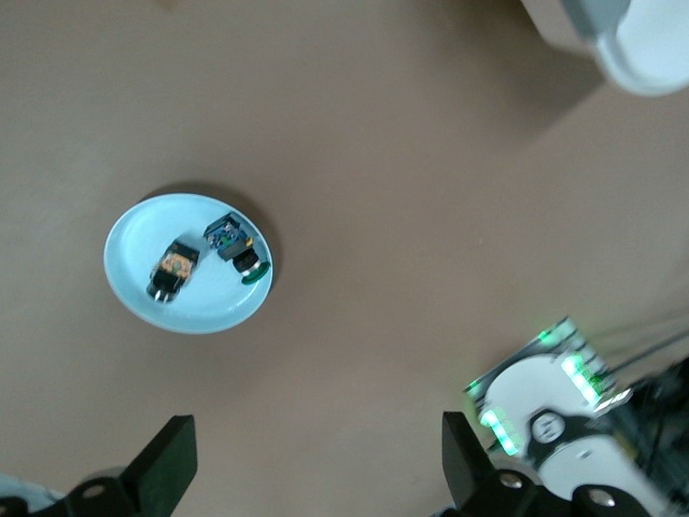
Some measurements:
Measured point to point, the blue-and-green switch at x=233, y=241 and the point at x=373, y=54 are 24.4 centimetres apart.
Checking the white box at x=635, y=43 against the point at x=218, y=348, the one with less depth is the white box at x=635, y=43.
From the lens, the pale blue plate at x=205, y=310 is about 53.5 centimetres away.
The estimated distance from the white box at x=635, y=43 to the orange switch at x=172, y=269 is 46.8 centimetres.
